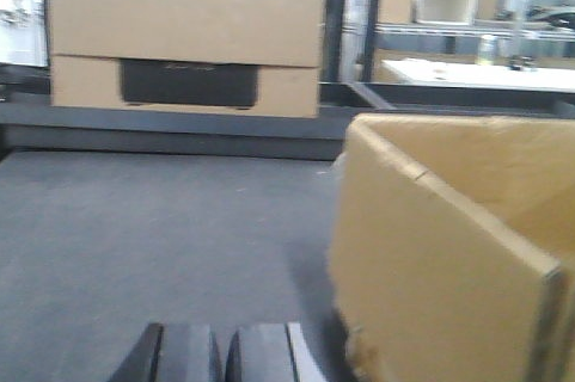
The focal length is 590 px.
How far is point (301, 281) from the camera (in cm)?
64.6
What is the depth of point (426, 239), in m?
0.369
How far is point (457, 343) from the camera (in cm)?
33.3
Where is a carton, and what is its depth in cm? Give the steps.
Position in the image: (136, 44)
Opposite edges: (51, 39), (321, 52)
Size in the image = sqrt((321 - 51)^2 + (52 - 39)^2) = 270 px
Physical size: about 44.7 cm
Depth = focal length * physical size / size in the image = 590 * 44.7 / 270 = 97.7 cm
